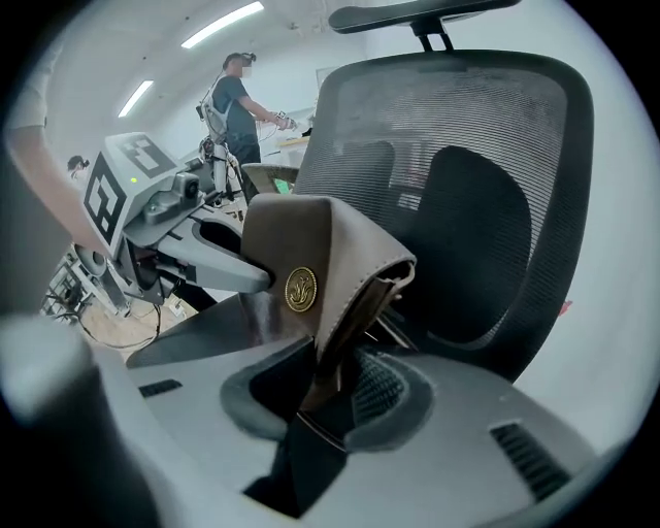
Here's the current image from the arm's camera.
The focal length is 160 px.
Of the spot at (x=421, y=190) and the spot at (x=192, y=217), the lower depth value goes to the spot at (x=192, y=217).
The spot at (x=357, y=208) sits 214 millimetres from the camera.
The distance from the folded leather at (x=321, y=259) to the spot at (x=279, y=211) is 55 millimetres.
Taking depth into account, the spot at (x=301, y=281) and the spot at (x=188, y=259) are 91 millimetres apart.
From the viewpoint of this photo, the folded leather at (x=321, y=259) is 119 millimetres away.
